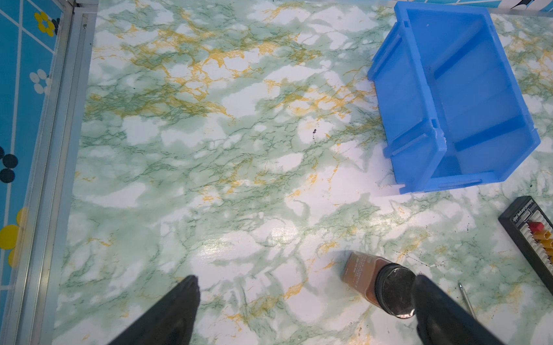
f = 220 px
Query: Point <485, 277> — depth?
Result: around 304 millimeters
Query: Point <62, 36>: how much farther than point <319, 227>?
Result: around 86 millimeters
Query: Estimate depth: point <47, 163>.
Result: around 334 millimeters
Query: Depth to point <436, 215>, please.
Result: around 321 millimeters
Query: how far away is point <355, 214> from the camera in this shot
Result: around 314 millimeters
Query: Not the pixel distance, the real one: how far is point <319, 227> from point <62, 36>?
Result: around 502 millimeters
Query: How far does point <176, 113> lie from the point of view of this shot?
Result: around 333 millimeters
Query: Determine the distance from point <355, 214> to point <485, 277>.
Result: around 222 millimeters
